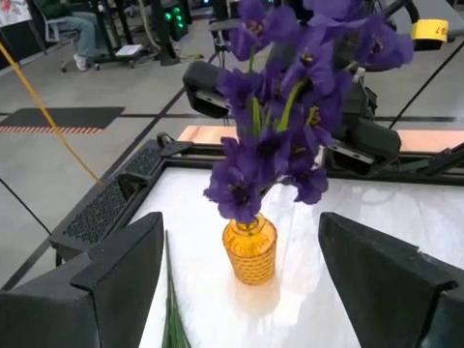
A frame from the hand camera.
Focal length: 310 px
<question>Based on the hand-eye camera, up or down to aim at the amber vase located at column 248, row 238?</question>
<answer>down</answer>
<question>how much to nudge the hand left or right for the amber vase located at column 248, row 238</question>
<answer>right by 3.3 cm</answer>
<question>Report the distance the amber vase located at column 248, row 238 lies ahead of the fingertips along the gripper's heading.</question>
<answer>around 25.2 cm</answer>
